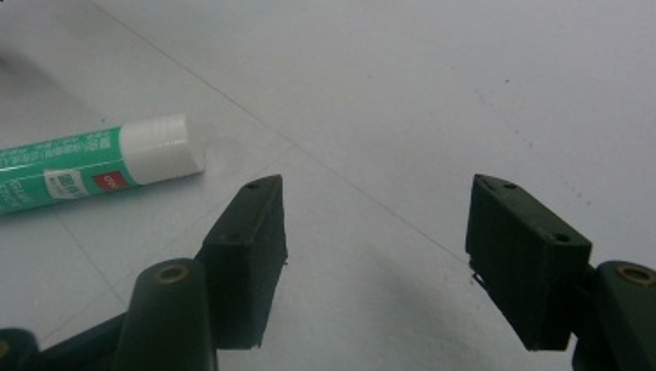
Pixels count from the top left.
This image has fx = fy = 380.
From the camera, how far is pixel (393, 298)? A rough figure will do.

approx. 13 centimetres

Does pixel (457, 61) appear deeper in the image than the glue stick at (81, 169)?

yes

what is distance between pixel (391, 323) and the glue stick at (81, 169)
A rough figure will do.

approx. 13 centimetres

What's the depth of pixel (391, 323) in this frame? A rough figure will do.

approx. 13 centimetres

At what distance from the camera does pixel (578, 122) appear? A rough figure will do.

approx. 18 centimetres

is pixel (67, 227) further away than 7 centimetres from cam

yes

